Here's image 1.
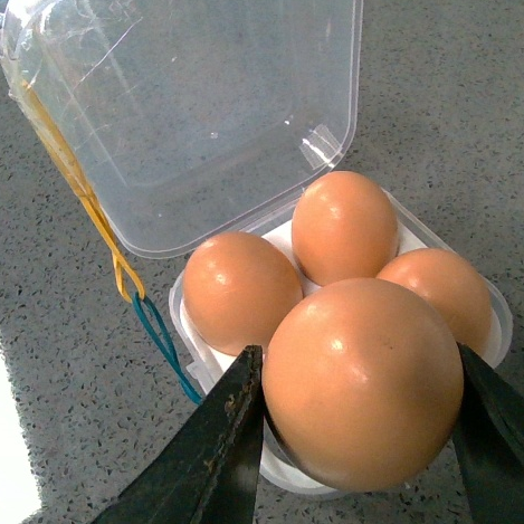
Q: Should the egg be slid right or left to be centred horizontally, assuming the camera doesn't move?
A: left
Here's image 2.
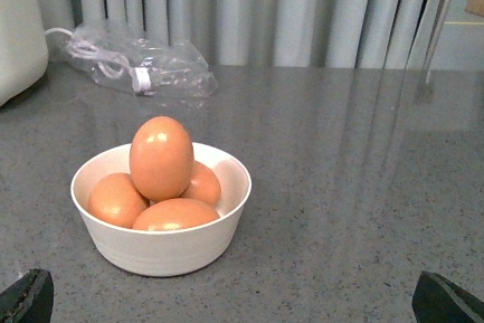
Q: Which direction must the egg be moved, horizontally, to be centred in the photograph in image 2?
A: right
